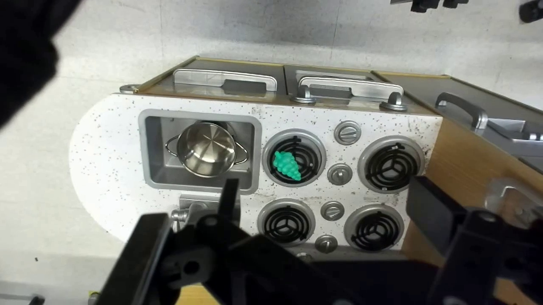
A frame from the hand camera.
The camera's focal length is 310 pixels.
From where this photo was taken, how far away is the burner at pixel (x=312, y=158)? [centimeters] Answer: Its depth is about 63.2 centimeters.
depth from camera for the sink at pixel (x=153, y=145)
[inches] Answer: 26.6 inches from the camera.
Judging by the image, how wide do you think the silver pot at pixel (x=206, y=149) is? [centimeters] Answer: Something like 13.0 centimeters.
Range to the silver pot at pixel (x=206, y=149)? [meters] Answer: It's 0.699 meters away.
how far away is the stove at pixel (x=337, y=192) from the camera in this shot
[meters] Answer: 0.674 meters, roughly.
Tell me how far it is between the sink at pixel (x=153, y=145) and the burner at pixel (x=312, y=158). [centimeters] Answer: They're about 34.2 centimeters apart.
